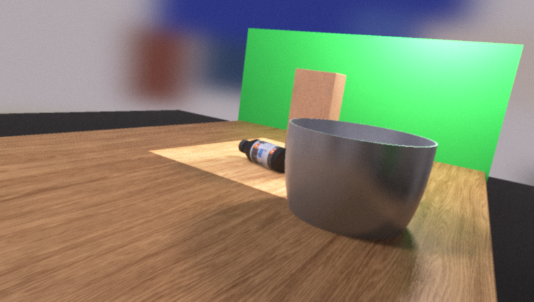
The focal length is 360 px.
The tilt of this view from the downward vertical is 78 degrees.
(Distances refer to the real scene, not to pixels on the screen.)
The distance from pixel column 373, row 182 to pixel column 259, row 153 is 34.0 centimeters.
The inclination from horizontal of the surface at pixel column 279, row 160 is 89 degrees.
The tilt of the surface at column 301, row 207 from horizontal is 75 degrees.
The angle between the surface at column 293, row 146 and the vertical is 1 degree.
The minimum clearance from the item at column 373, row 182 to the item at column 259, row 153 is 10.1 centimeters.
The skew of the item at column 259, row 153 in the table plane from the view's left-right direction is 49 degrees.
